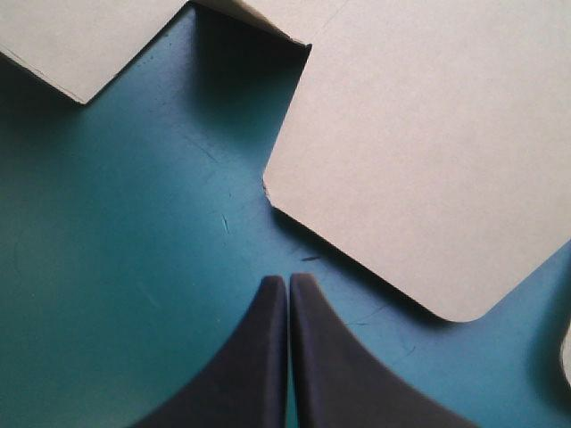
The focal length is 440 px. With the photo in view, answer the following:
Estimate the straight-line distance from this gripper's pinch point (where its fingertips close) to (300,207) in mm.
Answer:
121

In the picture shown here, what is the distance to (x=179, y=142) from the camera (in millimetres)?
264

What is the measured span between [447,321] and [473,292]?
0.019 m

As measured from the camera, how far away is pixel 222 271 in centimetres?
23.2

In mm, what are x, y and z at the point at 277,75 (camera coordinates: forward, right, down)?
(279, -3, -74)

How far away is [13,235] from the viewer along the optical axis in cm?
24.5

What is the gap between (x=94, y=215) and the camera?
24.7 cm

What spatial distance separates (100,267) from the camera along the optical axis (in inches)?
9.27

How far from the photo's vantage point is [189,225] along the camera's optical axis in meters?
0.243

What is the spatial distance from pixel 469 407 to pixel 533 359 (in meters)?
0.039

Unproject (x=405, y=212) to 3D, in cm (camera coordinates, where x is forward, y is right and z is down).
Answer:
(23.7, 6.6, 1.1)

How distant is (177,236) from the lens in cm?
24.0

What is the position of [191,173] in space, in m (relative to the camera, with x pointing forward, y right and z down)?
(0.255, -0.052, -0.011)

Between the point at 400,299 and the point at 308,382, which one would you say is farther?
the point at 400,299

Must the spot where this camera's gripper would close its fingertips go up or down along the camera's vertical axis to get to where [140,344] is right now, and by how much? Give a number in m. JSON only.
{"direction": "down", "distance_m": 0.044}

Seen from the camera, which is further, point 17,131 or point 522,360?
point 17,131

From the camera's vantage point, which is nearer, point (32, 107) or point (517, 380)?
point (517, 380)

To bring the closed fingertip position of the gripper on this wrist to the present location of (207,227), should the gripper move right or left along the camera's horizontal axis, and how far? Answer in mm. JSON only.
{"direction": "left", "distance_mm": 42}

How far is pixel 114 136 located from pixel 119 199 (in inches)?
1.65

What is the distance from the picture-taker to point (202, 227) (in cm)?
24.2

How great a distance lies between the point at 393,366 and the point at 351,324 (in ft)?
0.086

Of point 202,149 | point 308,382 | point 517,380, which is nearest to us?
point 308,382

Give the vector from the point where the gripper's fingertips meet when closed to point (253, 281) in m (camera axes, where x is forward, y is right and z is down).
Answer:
(0.109, -0.016, 0.015)

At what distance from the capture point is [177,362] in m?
0.215

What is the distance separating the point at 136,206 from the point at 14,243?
2.64 inches

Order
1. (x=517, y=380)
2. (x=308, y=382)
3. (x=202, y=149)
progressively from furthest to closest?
(x=202, y=149) → (x=517, y=380) → (x=308, y=382)

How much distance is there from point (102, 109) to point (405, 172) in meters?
0.187
